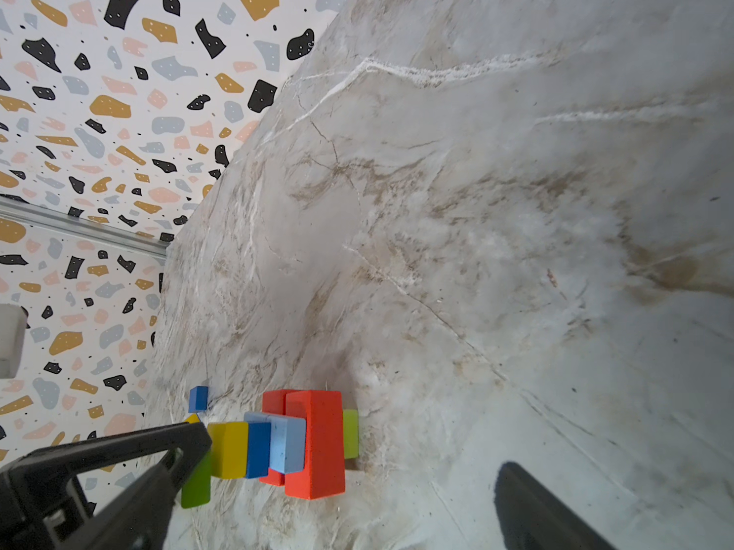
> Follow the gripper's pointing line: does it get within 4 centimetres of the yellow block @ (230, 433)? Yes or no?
no
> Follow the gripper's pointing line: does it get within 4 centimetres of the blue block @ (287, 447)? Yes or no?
no
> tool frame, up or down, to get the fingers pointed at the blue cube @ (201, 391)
down
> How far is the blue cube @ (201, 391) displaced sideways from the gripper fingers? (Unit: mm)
left: 181 millimetres
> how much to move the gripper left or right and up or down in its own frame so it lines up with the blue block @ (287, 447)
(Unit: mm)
left: 27 millimetres, down: 83 millimetres
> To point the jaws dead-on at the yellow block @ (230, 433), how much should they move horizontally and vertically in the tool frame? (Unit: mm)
left: 61 millimetres, down: 74 millimetres
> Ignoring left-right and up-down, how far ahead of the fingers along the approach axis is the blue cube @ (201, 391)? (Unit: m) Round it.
around 0.29 metres
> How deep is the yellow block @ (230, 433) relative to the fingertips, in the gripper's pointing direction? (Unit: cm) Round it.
around 8 centimetres
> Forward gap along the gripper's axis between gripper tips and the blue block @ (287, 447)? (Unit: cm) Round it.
around 8 centimetres
